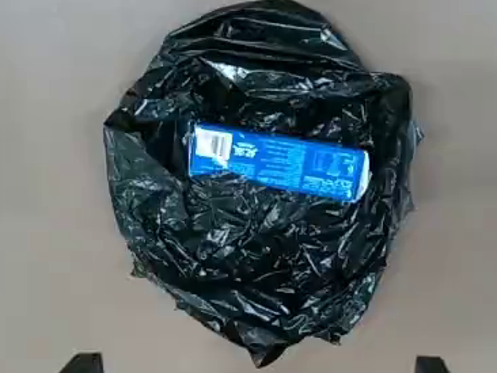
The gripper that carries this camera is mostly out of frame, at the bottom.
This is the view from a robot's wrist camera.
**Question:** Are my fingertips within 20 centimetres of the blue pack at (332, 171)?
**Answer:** no

